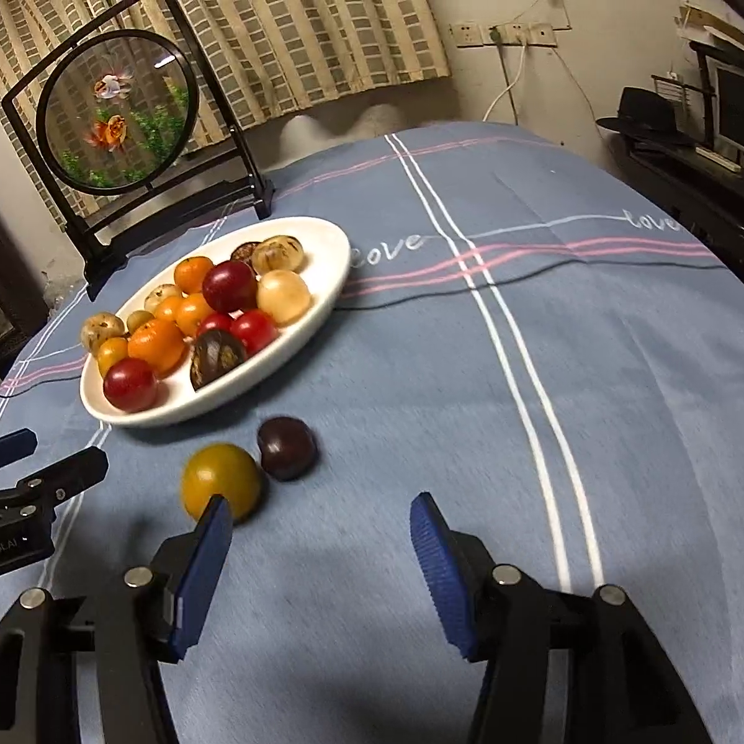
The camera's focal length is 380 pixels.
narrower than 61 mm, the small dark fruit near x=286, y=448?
yes
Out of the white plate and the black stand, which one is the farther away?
the black stand
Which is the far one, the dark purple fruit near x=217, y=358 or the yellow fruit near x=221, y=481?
the dark purple fruit
